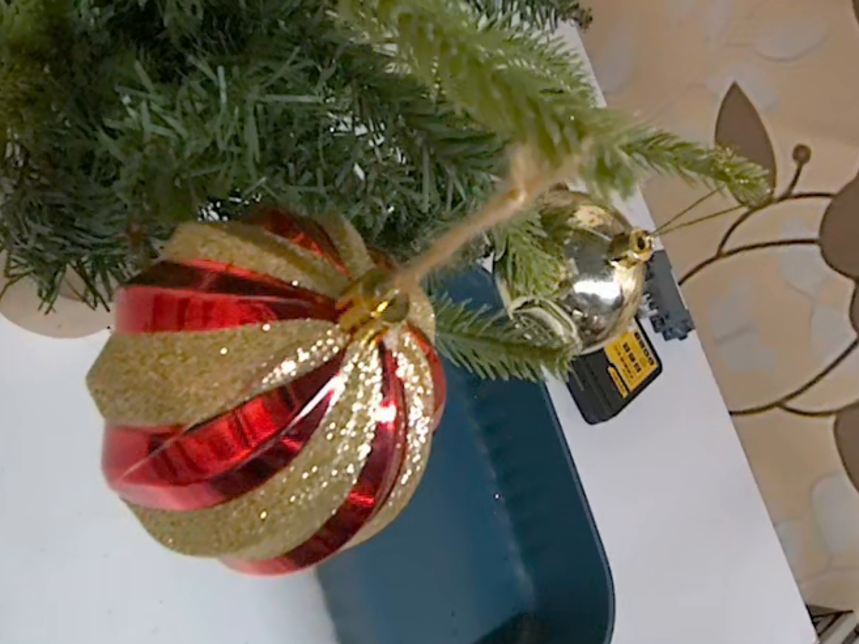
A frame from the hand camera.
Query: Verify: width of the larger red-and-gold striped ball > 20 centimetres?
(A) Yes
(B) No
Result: B
